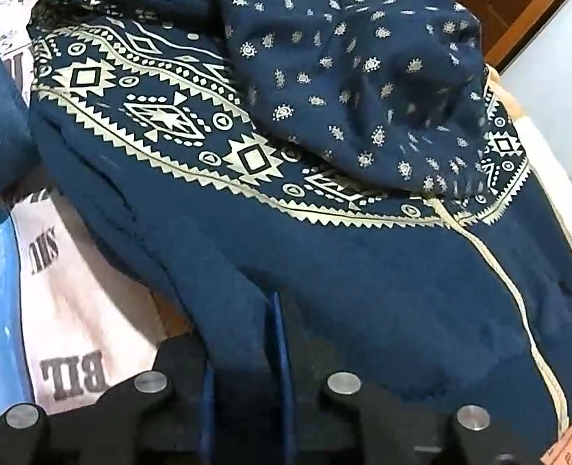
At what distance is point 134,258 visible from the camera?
0.142 meters

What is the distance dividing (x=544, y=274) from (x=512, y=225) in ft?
0.230

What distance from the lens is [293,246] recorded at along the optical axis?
7.26 inches

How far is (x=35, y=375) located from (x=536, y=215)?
396 mm

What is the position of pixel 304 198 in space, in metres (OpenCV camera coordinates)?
(0.010, -0.018, 0.222)

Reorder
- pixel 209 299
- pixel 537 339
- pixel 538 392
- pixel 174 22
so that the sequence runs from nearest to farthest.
pixel 209 299, pixel 538 392, pixel 537 339, pixel 174 22

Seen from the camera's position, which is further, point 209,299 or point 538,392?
point 538,392

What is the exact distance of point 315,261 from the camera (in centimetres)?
18.1

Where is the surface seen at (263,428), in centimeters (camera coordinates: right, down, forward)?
(-0.5, 4.7, 9.4)

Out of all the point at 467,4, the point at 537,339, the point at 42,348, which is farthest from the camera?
the point at 467,4

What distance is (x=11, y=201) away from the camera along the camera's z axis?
0.178 m

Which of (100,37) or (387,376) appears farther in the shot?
(100,37)

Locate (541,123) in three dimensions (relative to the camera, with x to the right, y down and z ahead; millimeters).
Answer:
(812, -321, 1113)

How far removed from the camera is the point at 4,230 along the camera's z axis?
0.174 metres

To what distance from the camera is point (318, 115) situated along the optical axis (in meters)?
0.234

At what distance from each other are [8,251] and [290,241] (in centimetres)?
13.5

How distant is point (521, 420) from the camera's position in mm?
161

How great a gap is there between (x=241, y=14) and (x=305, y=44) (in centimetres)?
5.1

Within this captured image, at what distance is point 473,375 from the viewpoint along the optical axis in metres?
0.166

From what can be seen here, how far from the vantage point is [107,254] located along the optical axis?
0.154m

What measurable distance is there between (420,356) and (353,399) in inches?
4.02

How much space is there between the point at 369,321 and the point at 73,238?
0.433ft

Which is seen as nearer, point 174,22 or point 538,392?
point 538,392
